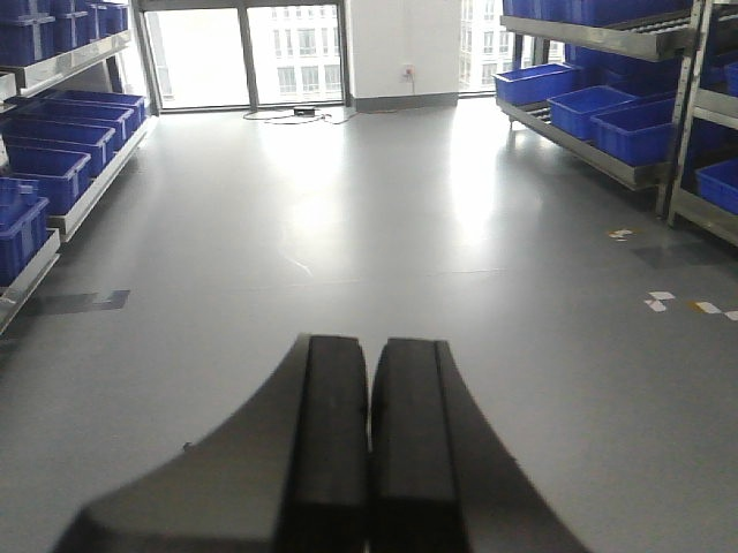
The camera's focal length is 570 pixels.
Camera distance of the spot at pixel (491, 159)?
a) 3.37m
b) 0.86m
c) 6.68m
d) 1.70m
a)
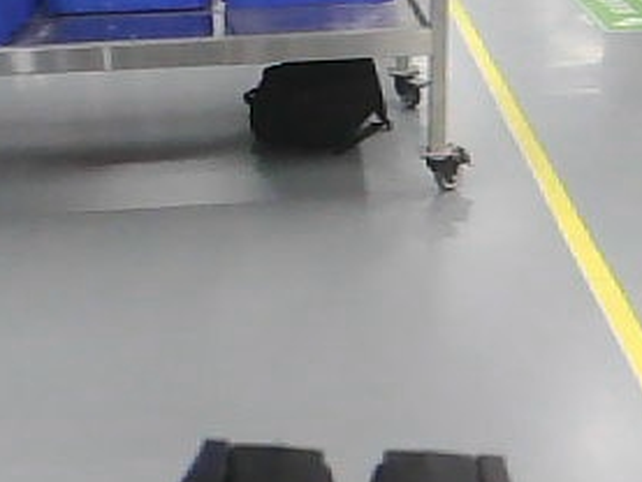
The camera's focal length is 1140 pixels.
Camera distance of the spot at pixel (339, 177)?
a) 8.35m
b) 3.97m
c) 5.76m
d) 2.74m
d)
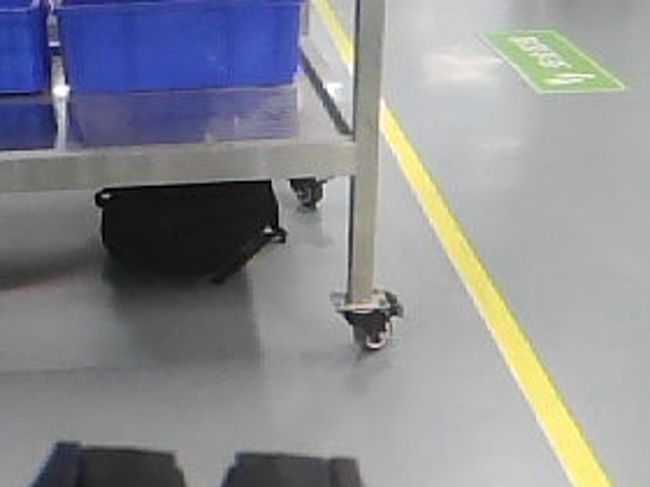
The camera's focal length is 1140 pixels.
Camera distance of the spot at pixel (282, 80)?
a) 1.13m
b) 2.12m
b)
